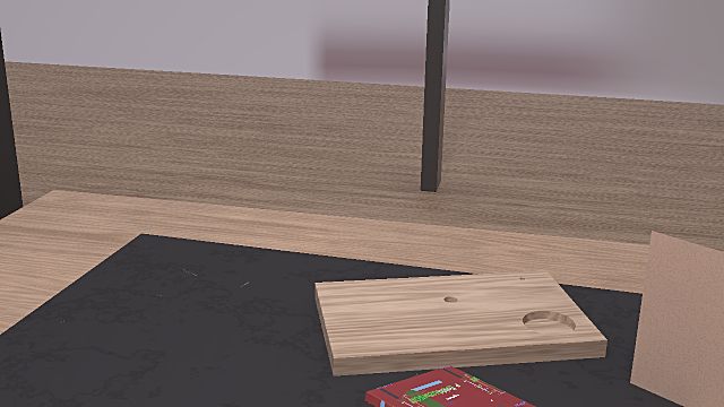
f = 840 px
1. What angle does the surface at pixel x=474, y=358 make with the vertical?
0 degrees
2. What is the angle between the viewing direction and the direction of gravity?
70 degrees
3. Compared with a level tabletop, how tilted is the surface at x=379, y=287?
0 degrees
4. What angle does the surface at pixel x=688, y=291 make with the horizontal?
90 degrees
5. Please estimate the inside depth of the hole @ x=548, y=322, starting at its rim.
0.7 centimetres
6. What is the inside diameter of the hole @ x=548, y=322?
3.8 centimetres
